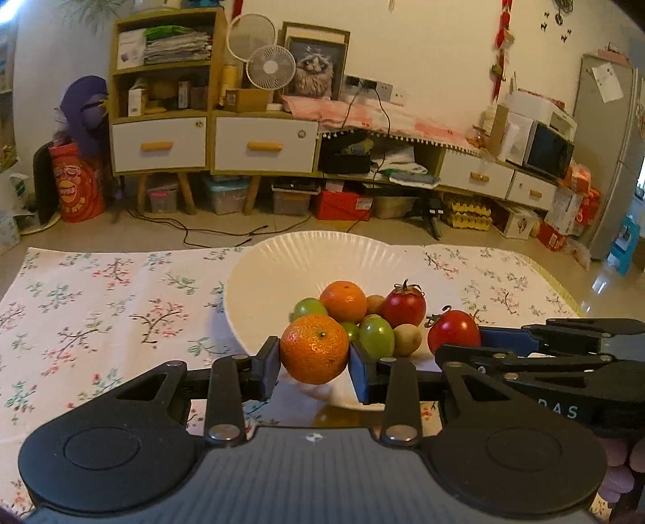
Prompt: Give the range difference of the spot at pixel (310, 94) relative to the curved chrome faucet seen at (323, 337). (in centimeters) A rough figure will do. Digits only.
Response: curved chrome faucet not found

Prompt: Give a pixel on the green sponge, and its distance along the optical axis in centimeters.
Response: not found

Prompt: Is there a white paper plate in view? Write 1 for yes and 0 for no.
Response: 1

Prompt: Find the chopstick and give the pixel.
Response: no chopstick visible

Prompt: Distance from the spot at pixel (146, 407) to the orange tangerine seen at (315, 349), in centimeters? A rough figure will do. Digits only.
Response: 8

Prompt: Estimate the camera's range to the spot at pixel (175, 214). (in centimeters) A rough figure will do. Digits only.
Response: 108

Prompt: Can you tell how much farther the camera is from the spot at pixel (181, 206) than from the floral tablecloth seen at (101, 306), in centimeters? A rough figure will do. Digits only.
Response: 86

